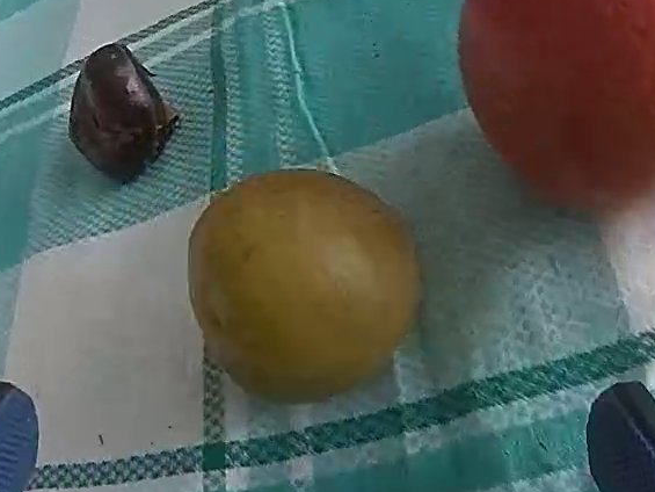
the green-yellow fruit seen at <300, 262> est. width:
1.8 inches
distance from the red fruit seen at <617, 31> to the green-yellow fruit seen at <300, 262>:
2.8 inches
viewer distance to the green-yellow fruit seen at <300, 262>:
5.2 inches
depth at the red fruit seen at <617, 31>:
4.4 inches
